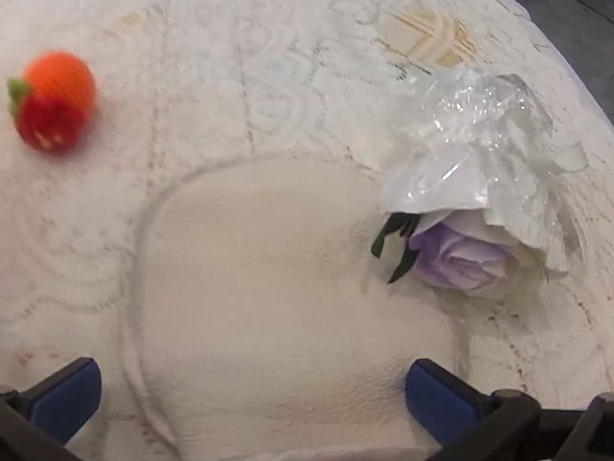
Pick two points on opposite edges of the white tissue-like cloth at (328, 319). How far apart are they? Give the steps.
Real size ≈ 12.4 cm
Edge pixels: (125, 322), (450, 318)
Apparent size = √((450 - 125)² + (322 - 318)²) = 325 px
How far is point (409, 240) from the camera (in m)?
0.16
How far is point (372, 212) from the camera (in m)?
0.20
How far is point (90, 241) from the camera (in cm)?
19.3
